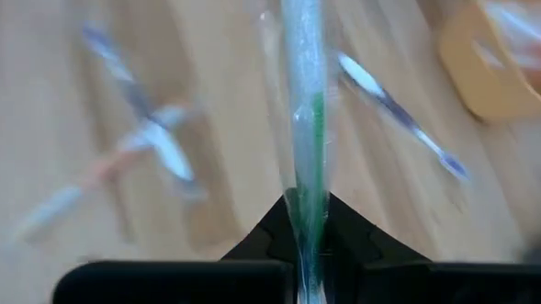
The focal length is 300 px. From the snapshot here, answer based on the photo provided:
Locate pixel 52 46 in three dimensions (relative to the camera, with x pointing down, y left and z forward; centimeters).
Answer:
(-10.2, 21.1, 29.2)

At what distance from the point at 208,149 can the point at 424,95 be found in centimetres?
23.3

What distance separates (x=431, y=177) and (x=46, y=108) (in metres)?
0.37

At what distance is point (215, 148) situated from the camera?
282 millimetres

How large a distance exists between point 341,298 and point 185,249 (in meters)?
0.21

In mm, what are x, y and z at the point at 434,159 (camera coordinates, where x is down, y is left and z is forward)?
(7, -167, 296)

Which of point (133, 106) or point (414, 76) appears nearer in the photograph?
point (133, 106)

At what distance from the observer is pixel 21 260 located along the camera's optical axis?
9.81 inches

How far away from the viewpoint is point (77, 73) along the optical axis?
28.8 centimetres

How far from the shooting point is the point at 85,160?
270 millimetres

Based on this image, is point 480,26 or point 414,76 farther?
point 414,76

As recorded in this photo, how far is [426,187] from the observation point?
11.36 inches

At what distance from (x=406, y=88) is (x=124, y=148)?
28.8 centimetres

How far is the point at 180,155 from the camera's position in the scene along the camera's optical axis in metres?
0.28

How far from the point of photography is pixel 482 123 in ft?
1.01

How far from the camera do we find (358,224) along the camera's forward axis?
0.07 metres

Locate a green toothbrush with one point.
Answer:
(306,140)
